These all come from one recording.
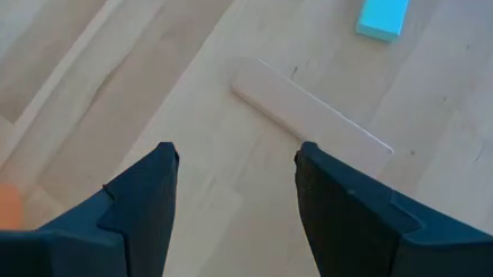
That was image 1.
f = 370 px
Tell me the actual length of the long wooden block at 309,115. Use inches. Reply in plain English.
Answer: The physical length of the long wooden block at 309,115 comes to roughly 5 inches.
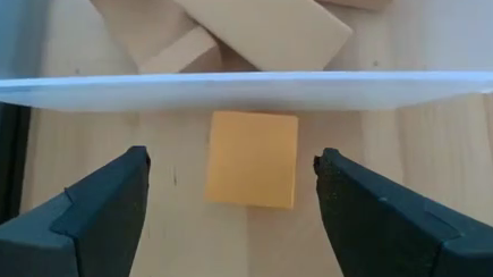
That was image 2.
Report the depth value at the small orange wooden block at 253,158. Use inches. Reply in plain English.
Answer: The distance from the camera to the small orange wooden block at 253,158 is 5 inches.
